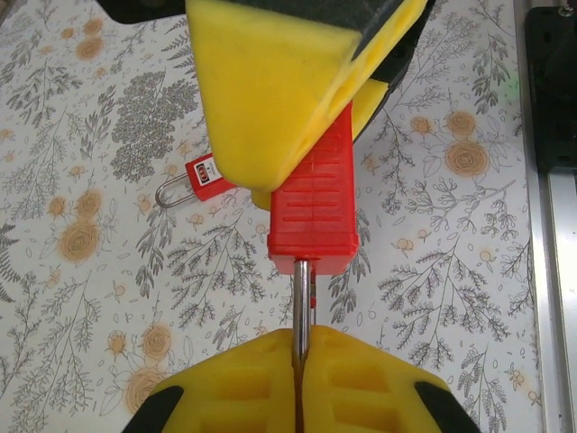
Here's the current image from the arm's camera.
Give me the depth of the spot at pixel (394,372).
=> Approximately 0.067 metres
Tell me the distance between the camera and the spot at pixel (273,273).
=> Approximately 0.323 metres
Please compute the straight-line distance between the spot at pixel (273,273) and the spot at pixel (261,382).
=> Approximately 0.252 metres
